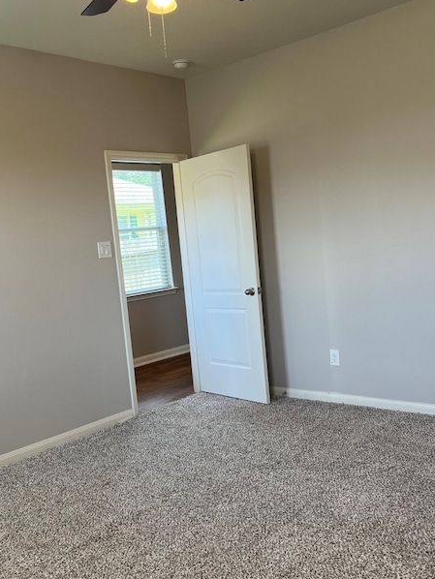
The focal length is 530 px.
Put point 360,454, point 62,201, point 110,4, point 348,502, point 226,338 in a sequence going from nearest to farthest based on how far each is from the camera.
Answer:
point 110,4
point 348,502
point 360,454
point 62,201
point 226,338

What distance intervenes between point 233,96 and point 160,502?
319 cm

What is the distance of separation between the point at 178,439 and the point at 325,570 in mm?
1662

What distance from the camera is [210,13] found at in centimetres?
322

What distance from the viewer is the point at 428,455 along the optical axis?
3055 mm

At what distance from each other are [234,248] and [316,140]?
100 cm

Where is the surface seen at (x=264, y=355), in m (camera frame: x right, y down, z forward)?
(0.37, 0.52, 4.17)

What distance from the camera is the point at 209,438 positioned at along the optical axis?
11.8ft

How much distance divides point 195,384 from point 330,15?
3.03 meters

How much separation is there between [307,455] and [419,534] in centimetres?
94

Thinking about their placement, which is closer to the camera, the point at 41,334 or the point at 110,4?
the point at 110,4

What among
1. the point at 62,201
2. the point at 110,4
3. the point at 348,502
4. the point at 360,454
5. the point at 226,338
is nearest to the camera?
the point at 110,4

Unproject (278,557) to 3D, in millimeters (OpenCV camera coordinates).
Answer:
(257, 1133, 2216)

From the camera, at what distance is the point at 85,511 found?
2692 mm

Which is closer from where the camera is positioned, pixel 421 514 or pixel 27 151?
pixel 421 514

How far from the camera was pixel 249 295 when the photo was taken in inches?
164

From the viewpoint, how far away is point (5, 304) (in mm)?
3387

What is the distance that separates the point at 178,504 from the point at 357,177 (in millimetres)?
2499

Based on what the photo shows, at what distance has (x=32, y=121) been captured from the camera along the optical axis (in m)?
3.57

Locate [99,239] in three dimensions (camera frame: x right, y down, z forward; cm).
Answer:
(-89, -37, 394)

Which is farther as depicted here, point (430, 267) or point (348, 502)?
point (430, 267)

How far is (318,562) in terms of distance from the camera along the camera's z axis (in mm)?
2166

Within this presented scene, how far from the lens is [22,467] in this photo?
3.30 meters
